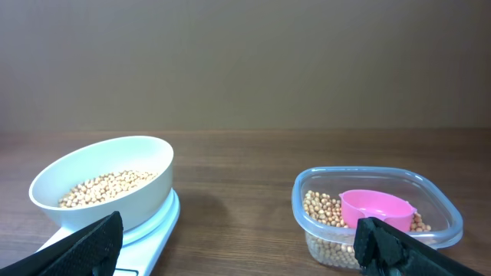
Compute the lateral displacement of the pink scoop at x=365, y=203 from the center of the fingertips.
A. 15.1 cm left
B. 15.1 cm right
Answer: B. 15.1 cm right
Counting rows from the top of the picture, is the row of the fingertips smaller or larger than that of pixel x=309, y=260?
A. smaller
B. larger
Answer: A. smaller
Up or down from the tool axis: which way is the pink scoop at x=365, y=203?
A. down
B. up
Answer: A. down
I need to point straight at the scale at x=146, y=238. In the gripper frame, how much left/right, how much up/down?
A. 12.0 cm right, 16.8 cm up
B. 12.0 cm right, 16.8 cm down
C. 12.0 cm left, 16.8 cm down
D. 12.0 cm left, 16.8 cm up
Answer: C. 12.0 cm left, 16.8 cm down
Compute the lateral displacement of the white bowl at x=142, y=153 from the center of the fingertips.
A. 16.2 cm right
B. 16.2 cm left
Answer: B. 16.2 cm left
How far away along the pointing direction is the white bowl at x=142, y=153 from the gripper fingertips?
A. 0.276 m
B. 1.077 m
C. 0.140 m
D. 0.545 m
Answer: A. 0.276 m
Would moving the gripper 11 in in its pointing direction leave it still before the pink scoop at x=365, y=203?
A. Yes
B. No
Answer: B. No
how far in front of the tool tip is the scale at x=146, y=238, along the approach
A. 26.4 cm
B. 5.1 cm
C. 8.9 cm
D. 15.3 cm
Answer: D. 15.3 cm
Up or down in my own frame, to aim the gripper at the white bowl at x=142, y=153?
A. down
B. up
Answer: A. down
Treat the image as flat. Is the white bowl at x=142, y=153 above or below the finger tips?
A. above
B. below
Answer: A. above
